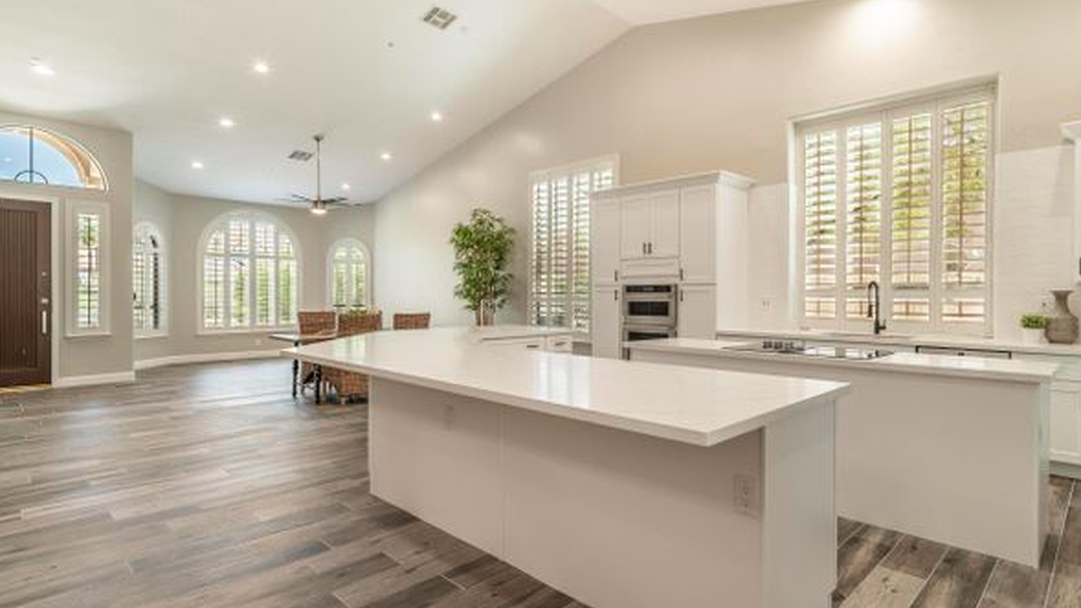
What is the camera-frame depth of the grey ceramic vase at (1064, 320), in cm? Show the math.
Edge pixels: (1062, 289), (1062, 344)
Real size across the view: about 38.0 cm
Size in the image = 344 - 289 = 55 px
Focal length: about 570 px
Depth = focal length * real size / size in the image = 570 * 38.0 / 55 = 393.8 cm
